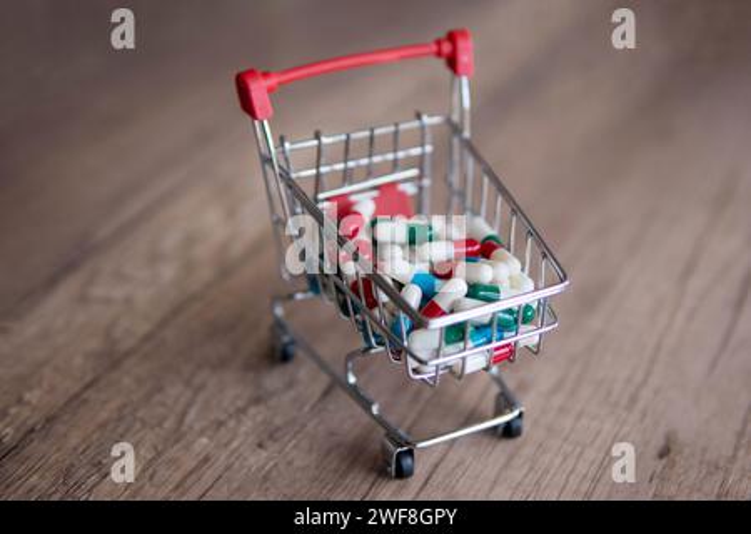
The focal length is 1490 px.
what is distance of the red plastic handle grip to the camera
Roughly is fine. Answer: Around 46 centimeters.
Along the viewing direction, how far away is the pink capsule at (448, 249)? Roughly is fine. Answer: That's 47 centimeters.
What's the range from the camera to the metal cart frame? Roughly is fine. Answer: About 51 centimeters.
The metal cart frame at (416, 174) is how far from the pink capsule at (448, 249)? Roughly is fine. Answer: Straight line: 5 centimeters.
